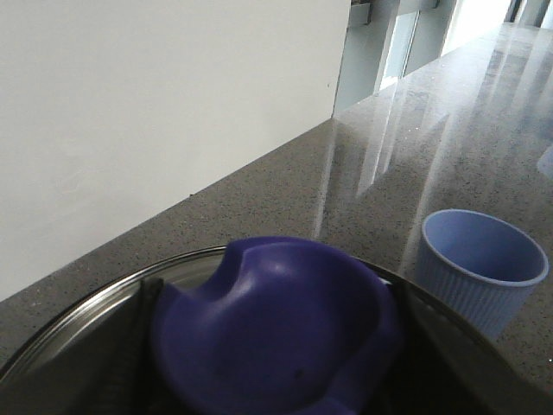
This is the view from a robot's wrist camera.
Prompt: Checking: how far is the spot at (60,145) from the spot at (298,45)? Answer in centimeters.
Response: Roughly 35.9cm in a straight line.

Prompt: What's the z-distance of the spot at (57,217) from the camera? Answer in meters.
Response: Close to 0.367m.

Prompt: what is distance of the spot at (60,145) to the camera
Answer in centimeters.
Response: Close to 34.3cm.

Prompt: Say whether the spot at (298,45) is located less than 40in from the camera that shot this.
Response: yep

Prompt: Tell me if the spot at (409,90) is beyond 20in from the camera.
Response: yep

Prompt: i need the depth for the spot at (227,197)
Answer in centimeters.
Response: I'd say 51.1cm.

